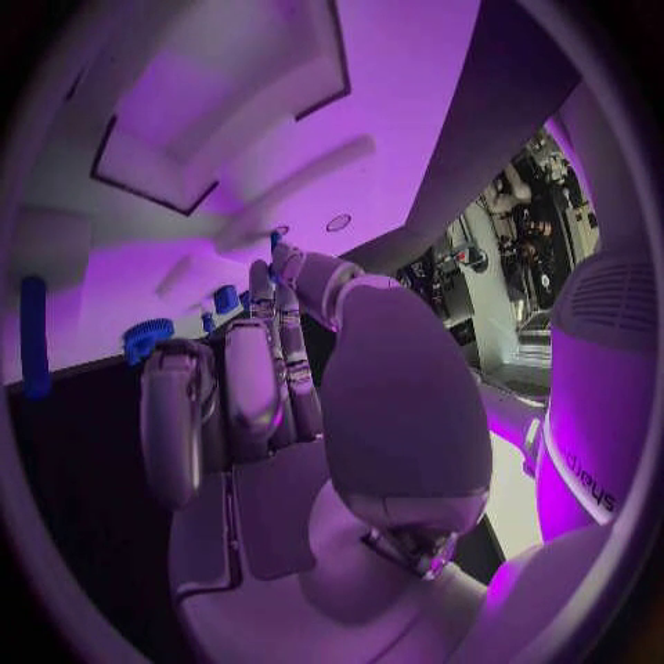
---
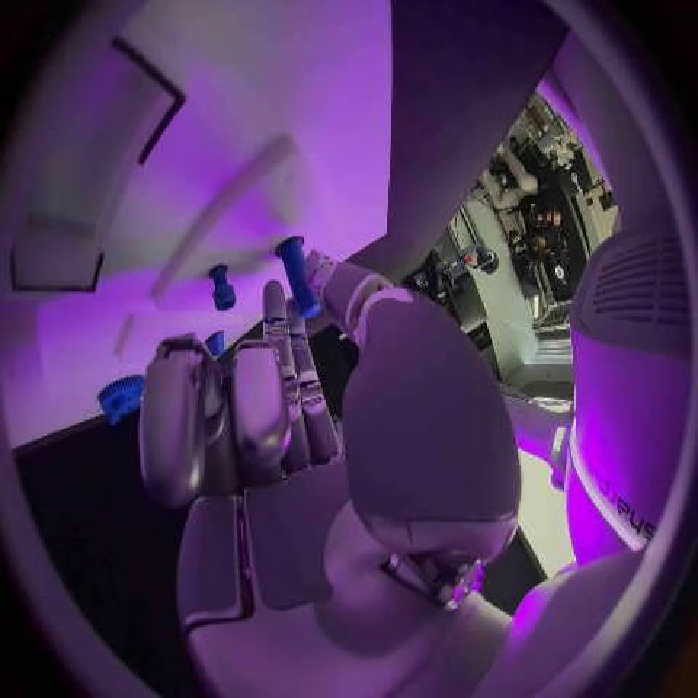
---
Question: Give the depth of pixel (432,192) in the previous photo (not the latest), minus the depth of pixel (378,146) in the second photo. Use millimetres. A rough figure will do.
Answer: 73

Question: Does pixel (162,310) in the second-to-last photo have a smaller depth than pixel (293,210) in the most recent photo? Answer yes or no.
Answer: no

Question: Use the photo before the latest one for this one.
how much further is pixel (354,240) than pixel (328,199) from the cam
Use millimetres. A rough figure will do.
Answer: 100

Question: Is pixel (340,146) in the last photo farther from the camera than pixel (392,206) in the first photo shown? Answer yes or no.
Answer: no

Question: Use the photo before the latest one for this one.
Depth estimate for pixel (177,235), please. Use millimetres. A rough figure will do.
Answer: 80

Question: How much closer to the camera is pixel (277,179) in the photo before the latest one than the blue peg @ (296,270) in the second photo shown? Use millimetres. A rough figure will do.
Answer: 36

